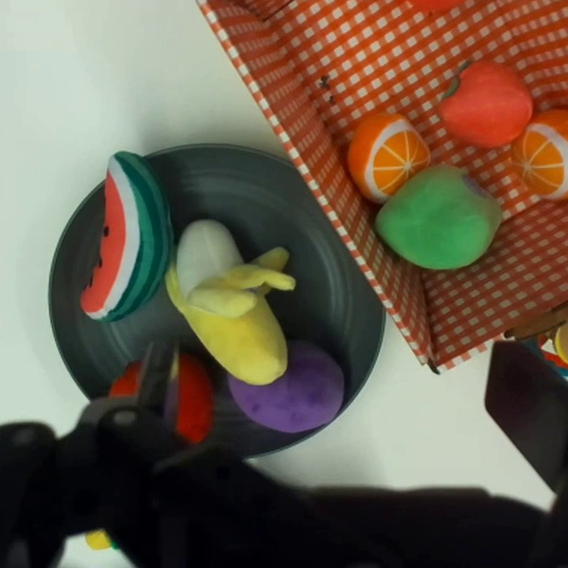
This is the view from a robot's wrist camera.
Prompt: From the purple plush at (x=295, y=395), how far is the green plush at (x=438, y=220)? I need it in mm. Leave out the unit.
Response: 154

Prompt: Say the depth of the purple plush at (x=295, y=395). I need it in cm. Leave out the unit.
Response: 40.9

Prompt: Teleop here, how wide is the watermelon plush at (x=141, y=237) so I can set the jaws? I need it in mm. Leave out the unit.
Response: 48

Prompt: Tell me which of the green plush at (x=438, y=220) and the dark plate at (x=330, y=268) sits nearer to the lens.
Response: green plush

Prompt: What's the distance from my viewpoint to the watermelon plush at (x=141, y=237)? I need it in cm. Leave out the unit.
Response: 37.7

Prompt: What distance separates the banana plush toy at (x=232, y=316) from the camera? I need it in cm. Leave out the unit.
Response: 36.0

